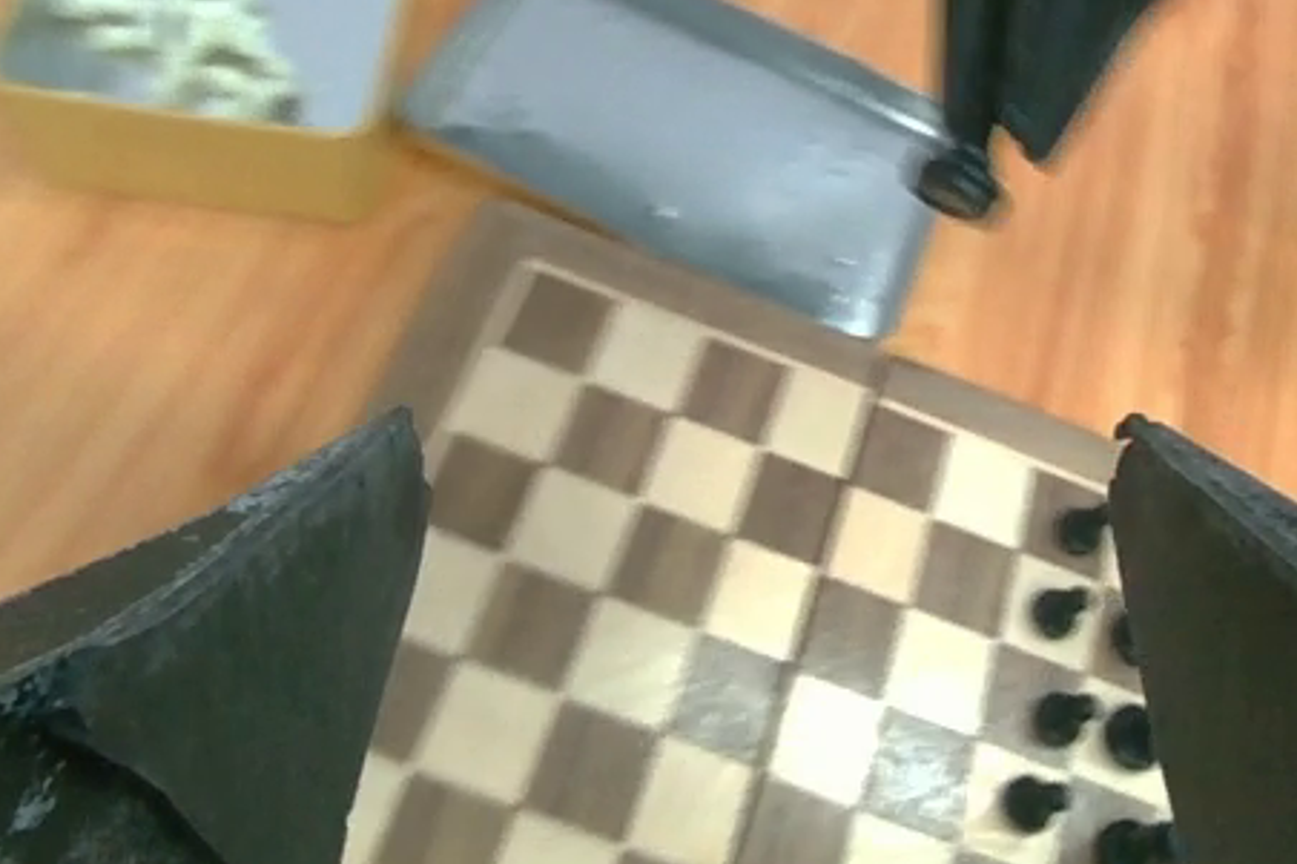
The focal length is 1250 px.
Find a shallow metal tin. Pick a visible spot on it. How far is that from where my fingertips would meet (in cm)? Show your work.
Where the fingertips would meet: pixel (768, 444), depth: about 14.9 cm
Shallow metal tin: pixel (644, 101), depth: about 47.4 cm
Ahead = object depth - fingertip depth = 47.4 - 14.9 = 32.5 cm
Right of the fingertips: about -5.0 cm
Down from the fingertips: about -9.2 cm
Distance = sqrt(ahead^2 + right^2 + down^2) = sqrt(32.5^2 + (-5.0)^2 + (-9.2)^2) = 34.1 cm
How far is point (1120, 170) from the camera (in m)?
0.521
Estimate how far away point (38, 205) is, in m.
0.399
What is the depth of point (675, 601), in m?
0.361
